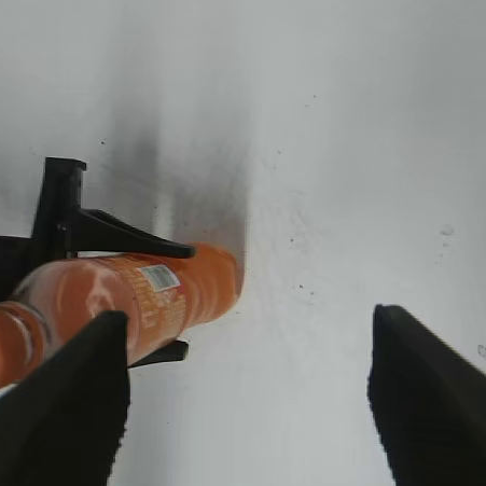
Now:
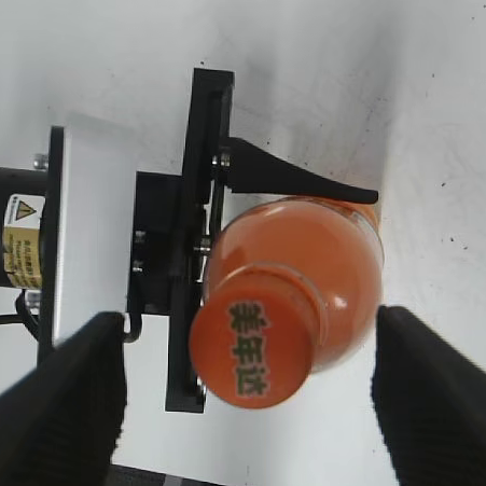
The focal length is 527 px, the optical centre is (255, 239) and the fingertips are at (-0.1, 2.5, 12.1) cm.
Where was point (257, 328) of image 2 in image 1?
out of view
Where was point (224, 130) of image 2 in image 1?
[73, 203]
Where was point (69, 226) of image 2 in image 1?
out of view
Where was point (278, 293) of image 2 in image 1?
out of view
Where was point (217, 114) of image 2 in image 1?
[67, 191]
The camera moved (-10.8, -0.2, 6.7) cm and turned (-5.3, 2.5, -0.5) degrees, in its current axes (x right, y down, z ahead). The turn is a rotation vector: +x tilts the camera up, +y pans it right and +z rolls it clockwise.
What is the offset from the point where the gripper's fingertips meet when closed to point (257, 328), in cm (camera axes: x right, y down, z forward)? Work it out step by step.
Same point in image 1: out of view, so can't triangulate
Depth by eye ~ 11.7 cm
Right of the camera = (x - centre x) * depth / focal length = (257 - 255) * 11.7 / 527 = 0.0 cm
Down from the camera = (y - centre y) * depth / focal length = (328 - 239) * 11.7 / 527 = 2.0 cm
From the fingertips = (right, down, depth) - fingertips = (0.0, 2.0, 11.7) - (-0.1, 2.5, 12.1) = (0.1, -0.5, -0.4) cm
Would the fingertips close on that exact spot? yes
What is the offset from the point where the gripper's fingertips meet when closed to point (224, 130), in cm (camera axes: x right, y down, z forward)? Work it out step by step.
Same point in image 1: (73, 203)
Lens distortion: small
With the camera's turn undone = (73, 203) rotated by (5.3, -2.5, 0.5) degrees = (45, 151)
Parallax in x = 45 - 224 = -179 px
Pixels from centre = 45 - 255 = -210 px
Depth = (focal length * move right - pixels from centre * move ahead) / parallax = (527 * (-10.8) - (-210) * 6.7) / (-179) = (-5691.6 - (-1407)) / (-179) = -4284.6 / (-179) = 23.9 cm
Right of the camera = (x - centre x) * depth / focal length = (224 - 255) * 23.9 / 527 = -1.4 cm
Down from the camera = (y - centre y) * depth / focal length = (130 - 239) * 23.9 / 527 = -4.9 cm
From the fingertips = (right, down, depth) - fingertips = (-1.4, -4.9, 23.9) - (-0.1, 2.5, 12.1) = (-1.3, -7.4, 11.8) cm
Would the fingertips close on that exact spot? no
